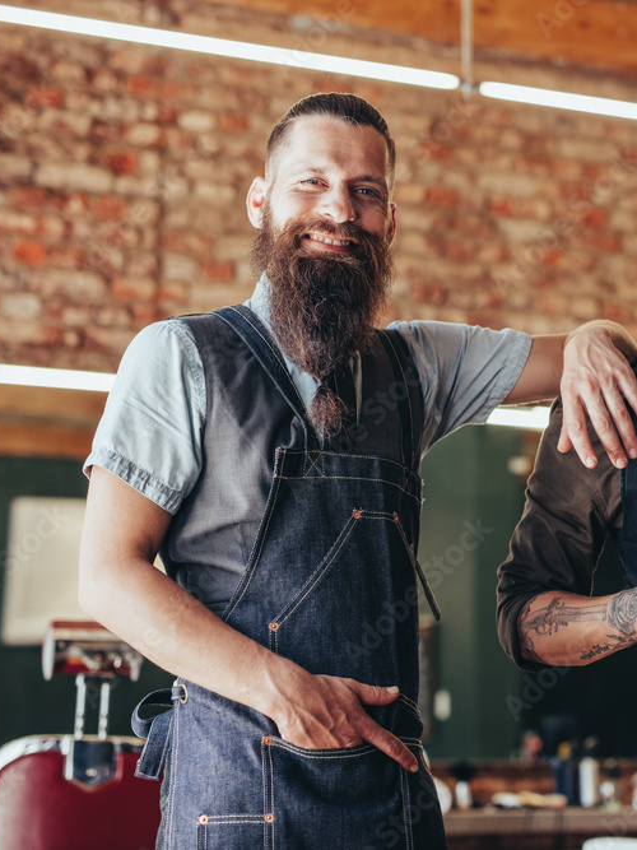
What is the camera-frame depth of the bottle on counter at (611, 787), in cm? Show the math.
Edge pixels: (607, 759), (610, 809)
Real span across the line of sight: about 25.4 cm
Apparent span = sqrt((610 - 607)^2 + (809 - 759)^2) = 50 px
Focal length: about 1090 px
Distance from the camera = focal length * real span / apparent span = 1090 * 25.4 / 50 = 553.7 cm
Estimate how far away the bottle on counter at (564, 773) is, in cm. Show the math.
Edge pixels: (562, 741), (569, 805)
Real span across the line of sight: about 31.5 cm
Apparent span = sqrt((569 - 562)^2 + (805 - 741)^2) = 64 px
Distance from the camera = focal length * real span / apparent span = 1090 * 31.5 / 64 = 536.5 cm
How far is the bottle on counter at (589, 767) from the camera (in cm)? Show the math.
Edge pixels: (588, 737), (588, 807)
Real span across the line of sight: about 34.5 cm
Apparent span = 807 - 737 = 70 px
Distance from the camera = focal length * real span / apparent span = 1090 * 34.5 / 70 = 537.2 cm
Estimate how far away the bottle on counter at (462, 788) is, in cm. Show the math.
Edge pixels: (461, 761), (468, 809)
Real span across the line of sight: about 24.1 cm
Apparent span = sqrt((468 - 461)^2 + (809 - 761)^2) = 49 px
Distance from the camera = focal length * real span / apparent span = 1090 * 24.1 / 49 = 536.1 cm
